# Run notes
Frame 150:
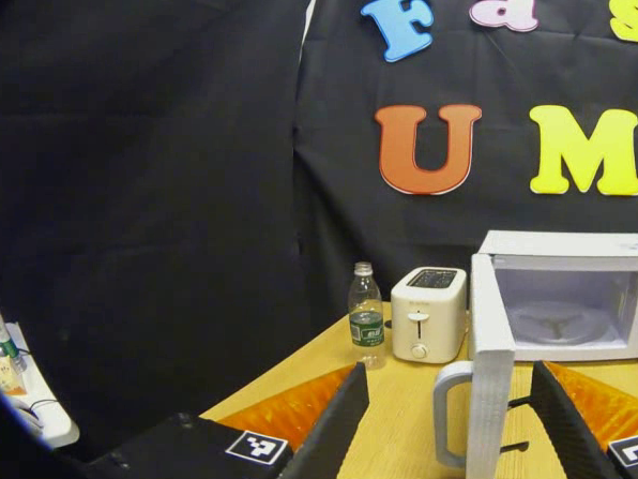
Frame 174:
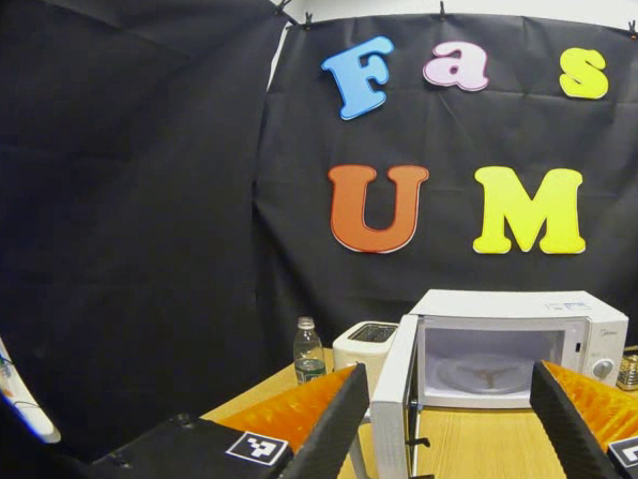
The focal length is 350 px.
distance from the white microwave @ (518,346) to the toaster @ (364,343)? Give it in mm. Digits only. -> 295
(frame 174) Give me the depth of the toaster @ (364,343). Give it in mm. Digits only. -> 622
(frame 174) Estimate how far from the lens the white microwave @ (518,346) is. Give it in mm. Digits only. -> 537
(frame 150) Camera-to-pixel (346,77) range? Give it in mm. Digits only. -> 938
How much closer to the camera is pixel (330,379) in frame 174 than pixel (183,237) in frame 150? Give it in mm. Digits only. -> 674
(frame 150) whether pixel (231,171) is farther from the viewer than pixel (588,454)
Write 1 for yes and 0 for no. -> 1
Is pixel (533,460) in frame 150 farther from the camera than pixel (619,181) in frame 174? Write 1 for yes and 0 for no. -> 0
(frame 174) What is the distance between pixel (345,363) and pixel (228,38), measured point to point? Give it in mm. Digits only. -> 1112
